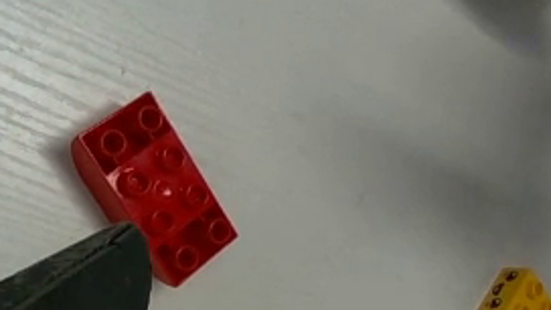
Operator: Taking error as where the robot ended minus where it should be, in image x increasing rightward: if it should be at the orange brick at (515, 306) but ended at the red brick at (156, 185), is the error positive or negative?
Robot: negative
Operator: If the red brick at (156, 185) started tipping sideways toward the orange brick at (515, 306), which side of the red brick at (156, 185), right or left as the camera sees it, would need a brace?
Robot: right
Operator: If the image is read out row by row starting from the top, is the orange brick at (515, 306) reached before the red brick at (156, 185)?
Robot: no
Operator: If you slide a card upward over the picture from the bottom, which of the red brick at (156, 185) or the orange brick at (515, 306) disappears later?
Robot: the red brick
